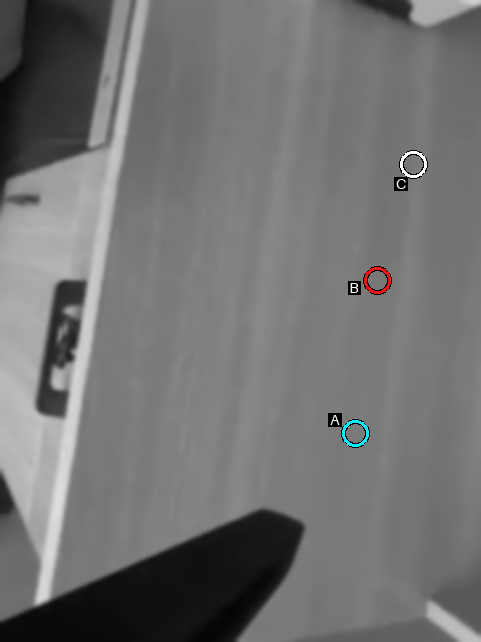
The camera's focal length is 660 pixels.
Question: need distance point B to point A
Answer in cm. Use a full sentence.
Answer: A straight line from point B to point A would be 12.1 centimeters long.

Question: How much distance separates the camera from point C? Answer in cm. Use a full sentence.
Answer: The camera sees point C at a depth of 53.8 centimeters.

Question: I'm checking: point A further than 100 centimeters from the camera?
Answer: nope

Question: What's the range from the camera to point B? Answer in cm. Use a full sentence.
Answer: The depth of point B is 53.4 centimeters.

